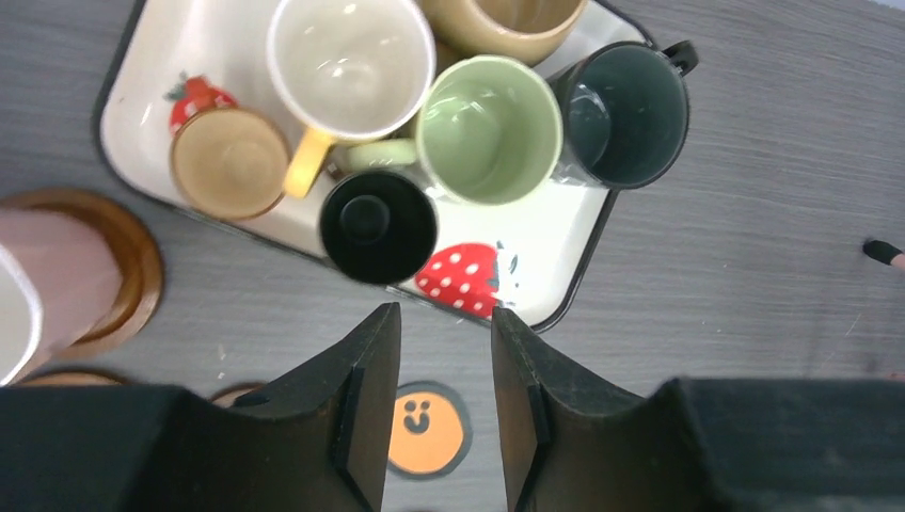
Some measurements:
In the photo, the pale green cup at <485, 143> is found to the right of the gripper.
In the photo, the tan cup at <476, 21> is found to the right of the gripper.
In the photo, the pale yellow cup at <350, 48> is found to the left of the gripper.
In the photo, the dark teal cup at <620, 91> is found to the right of the gripper.
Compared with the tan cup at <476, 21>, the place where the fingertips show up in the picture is lower.
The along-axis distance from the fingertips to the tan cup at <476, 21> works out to 18.7 centimeters.
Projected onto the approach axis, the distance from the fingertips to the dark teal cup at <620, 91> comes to 22.9 centimeters.
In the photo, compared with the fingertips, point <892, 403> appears lower.
